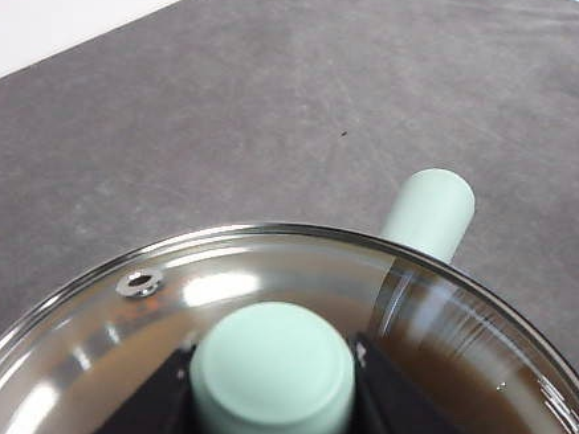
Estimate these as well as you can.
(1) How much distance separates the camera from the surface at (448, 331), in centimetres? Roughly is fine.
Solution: 18
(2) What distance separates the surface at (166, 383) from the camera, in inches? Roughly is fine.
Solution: 4
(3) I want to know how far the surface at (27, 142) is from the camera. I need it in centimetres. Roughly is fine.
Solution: 47
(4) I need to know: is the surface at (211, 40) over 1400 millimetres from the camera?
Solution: nope
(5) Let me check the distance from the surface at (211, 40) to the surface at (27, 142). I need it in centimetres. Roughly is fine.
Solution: 22
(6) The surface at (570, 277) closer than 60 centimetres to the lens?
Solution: yep
